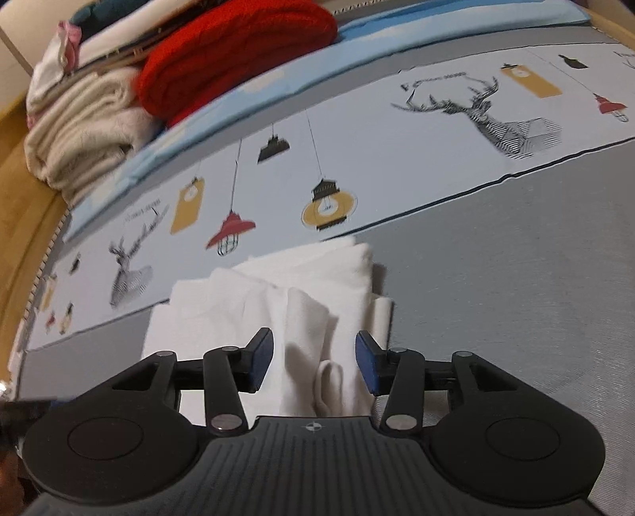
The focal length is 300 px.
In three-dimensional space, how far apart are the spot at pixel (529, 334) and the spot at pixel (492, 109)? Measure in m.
0.313 metres
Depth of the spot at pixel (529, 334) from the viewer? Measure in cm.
18.3 centimetres
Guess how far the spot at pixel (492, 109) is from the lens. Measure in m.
0.318 metres
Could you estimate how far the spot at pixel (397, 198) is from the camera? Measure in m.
0.305 metres
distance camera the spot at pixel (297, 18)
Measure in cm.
56.1 centimetres
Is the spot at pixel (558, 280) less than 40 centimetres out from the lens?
Yes
